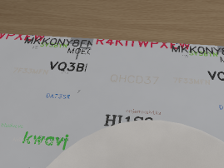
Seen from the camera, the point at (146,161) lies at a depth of 9.8 inches.
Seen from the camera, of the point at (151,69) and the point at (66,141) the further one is the point at (151,69).
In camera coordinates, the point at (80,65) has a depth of 13.0 inches.
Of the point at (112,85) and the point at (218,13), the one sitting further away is the point at (218,13).
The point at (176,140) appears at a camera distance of 9.8 inches.
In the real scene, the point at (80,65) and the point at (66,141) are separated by 3.8 inches, point to point.
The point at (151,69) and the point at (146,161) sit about 4.5 inches from each other.
